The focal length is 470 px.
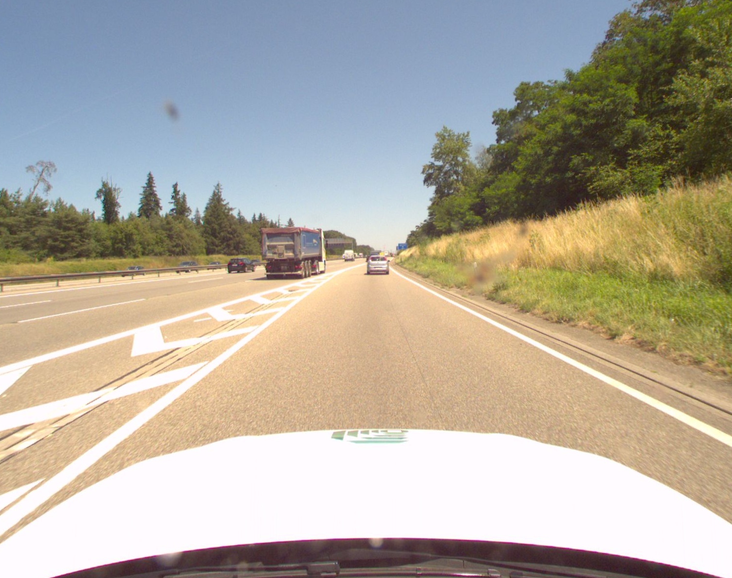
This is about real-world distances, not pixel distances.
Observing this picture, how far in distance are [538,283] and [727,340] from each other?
7.44 metres

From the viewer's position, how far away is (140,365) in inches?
263

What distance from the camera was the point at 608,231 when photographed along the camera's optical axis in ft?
44.0

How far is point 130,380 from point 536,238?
51.7ft

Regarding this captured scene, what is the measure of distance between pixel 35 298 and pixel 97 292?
2.76m

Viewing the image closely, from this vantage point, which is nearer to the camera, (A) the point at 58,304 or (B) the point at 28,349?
(B) the point at 28,349

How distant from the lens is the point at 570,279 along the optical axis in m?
12.6

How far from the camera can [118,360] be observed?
696 cm

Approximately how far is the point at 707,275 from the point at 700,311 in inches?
72.9

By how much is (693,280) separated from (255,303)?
11.0m

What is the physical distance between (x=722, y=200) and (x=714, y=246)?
170 cm

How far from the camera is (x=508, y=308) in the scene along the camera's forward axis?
39.8 ft

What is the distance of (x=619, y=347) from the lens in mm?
7244

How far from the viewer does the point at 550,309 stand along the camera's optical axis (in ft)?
34.4

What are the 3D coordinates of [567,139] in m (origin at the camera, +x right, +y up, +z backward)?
(11.47, 8.43, -26.44)

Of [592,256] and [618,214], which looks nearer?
[592,256]

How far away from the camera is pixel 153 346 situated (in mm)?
7976

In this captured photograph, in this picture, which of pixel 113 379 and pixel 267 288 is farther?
pixel 267 288

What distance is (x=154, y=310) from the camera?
1313cm

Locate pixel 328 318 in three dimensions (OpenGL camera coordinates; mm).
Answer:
(-870, -636, -11121)

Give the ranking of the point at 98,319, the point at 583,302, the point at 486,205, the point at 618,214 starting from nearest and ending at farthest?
the point at 583,302 < the point at 98,319 < the point at 618,214 < the point at 486,205

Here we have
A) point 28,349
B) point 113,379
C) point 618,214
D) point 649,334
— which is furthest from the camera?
point 618,214

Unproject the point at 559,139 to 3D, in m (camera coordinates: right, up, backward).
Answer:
(11.60, 8.93, -27.88)
